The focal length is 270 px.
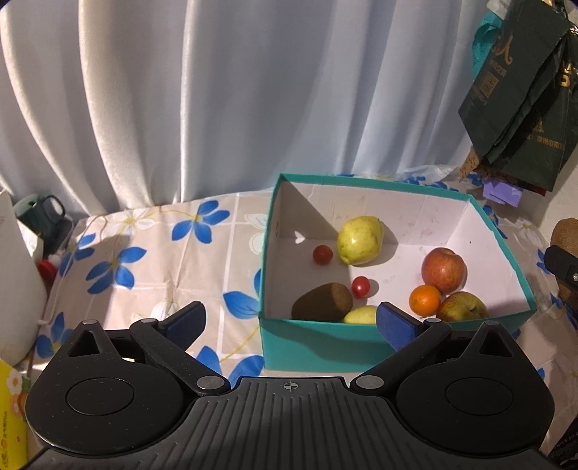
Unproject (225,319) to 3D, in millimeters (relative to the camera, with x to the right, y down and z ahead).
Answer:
(-74, 94, 298)

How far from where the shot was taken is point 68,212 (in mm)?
400

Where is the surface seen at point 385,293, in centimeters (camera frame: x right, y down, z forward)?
(12.7, 7.1, 33.3)

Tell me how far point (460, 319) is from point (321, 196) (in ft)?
0.753

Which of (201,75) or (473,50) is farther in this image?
(473,50)

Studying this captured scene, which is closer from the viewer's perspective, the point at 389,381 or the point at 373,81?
the point at 389,381

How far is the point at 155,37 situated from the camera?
0.254m

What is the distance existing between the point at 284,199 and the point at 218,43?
0.240 metres

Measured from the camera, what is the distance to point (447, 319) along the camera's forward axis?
0.254m

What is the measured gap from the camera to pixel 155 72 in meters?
0.290

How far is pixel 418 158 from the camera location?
0.561 meters

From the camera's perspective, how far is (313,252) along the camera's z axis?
0.360 meters

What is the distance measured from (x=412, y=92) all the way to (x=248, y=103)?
0.315 meters

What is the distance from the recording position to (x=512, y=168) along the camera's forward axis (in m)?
0.341

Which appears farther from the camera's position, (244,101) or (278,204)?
(244,101)

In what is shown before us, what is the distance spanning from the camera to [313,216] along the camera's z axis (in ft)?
1.222

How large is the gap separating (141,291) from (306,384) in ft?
1.063

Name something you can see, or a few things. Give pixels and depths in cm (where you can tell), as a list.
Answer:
- yellow pear (359, 239): 33.3 cm
- kiwi (322, 307): 27.8 cm
- dark mug (40, 213)
- red apple (443, 269): 30.3 cm
- teal box (318, 344): 20.2 cm
